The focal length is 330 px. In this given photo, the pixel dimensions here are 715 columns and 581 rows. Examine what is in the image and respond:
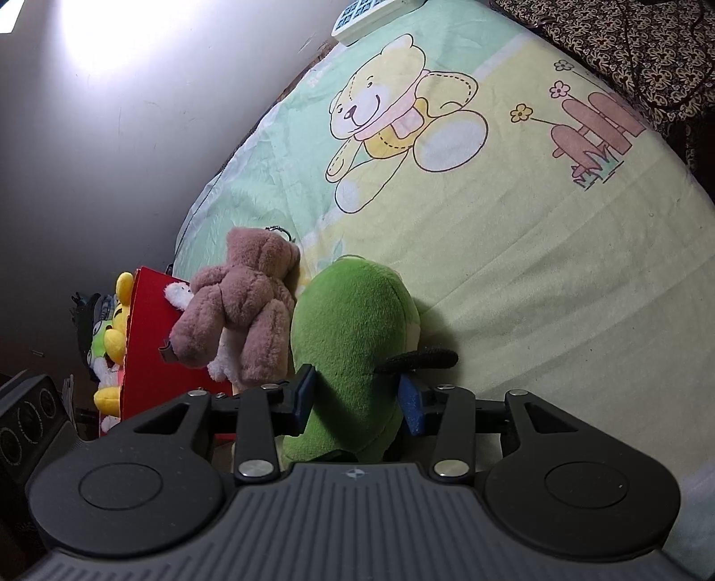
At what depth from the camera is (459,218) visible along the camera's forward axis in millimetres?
216

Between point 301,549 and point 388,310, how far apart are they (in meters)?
0.100

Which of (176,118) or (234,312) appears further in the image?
(176,118)

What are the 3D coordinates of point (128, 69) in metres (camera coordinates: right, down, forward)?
(-0.458, -0.442, 0.437)

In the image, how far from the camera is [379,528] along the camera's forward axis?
0.043 m

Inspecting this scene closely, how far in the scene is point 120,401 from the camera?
255 mm

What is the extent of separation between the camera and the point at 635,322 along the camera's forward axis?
4.80 inches

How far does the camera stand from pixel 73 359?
1.349m

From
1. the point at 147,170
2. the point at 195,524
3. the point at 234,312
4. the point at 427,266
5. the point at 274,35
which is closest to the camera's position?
the point at 195,524

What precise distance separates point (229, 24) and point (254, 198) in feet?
1.198

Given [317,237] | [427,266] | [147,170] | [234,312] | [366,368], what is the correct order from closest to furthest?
[366,368], [427,266], [234,312], [317,237], [147,170]

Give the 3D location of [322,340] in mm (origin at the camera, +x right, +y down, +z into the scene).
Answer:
(-14, 20, 134)

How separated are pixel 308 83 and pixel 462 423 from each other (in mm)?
536

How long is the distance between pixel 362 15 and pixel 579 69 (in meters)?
0.351

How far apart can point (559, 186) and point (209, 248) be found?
550 millimetres

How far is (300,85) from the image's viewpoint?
479 millimetres

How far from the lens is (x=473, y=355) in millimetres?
183

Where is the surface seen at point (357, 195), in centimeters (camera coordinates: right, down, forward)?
(0.1, -8.8, 30.2)

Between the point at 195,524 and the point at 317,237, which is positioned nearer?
the point at 195,524

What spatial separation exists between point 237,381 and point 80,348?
955 mm

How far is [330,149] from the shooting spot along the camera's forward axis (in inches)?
14.28

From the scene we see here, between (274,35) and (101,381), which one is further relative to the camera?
(274,35)

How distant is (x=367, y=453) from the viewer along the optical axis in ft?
0.439
